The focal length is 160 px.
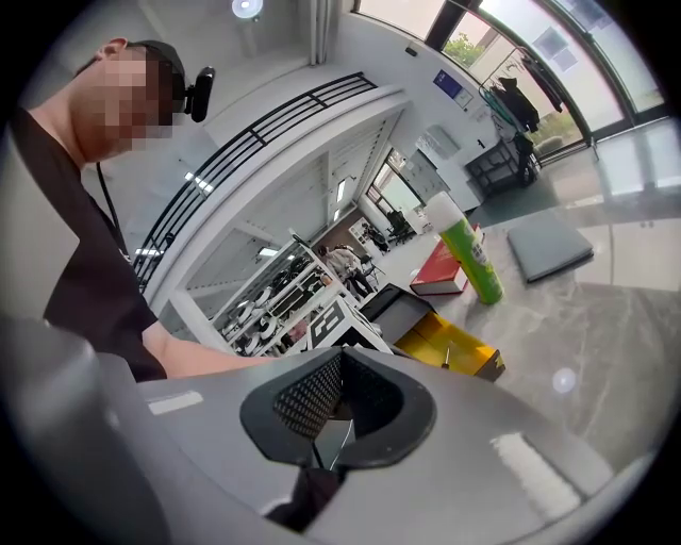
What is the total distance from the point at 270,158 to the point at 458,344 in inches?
103.63

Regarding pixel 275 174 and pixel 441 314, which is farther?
pixel 275 174

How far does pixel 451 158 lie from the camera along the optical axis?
2170 mm

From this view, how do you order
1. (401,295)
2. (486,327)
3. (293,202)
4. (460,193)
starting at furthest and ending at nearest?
(293,202), (460,193), (401,295), (486,327)

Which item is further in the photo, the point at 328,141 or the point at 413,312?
the point at 328,141

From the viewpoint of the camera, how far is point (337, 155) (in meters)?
3.03

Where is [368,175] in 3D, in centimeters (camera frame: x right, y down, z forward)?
(85.5, -296.3, 475.5)

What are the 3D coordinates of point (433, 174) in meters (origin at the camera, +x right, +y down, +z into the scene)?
(1.860, -1.883, 2.742)

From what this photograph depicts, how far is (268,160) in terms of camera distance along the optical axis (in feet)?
6.18

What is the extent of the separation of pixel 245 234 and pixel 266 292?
1.62m

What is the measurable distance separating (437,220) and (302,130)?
2.61 metres

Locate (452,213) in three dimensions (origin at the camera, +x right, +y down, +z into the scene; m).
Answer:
(0.181, -0.087, 0.226)

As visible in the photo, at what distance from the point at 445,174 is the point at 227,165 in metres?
3.90

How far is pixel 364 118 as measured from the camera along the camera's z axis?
201.8cm

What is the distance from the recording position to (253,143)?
2.06m

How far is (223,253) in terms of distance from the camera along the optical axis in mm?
2908

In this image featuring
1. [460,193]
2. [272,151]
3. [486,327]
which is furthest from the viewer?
[460,193]

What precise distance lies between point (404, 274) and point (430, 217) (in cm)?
334.4

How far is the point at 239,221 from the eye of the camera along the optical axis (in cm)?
213.8

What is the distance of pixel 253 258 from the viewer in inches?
162.84

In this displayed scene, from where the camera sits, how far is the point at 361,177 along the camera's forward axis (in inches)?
193.06

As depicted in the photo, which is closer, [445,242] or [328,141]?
[445,242]

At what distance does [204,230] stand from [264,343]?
1930mm
